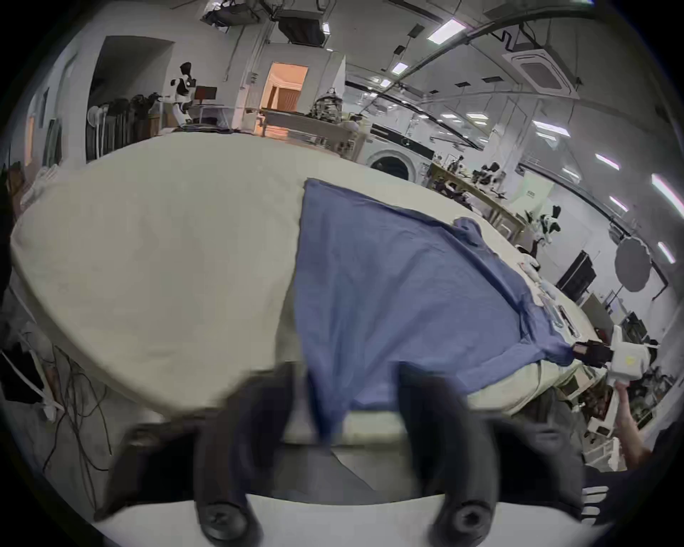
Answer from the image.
- What is the distance between pixel (237, 227) and pixel (476, 204), measured point to point in inches?
- 203.6 in
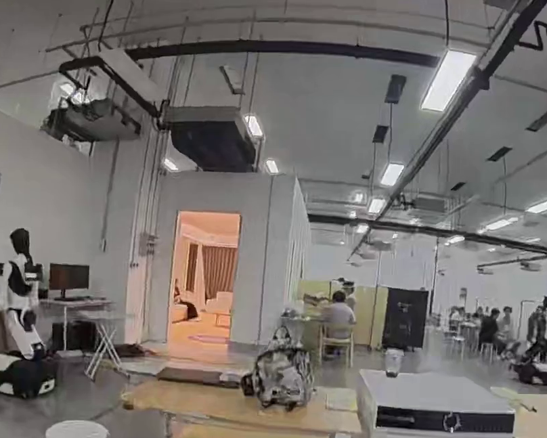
- What is the distance between pixel (73, 193) and pixel (202, 126), measured point to point in inches?
- 89.6 in
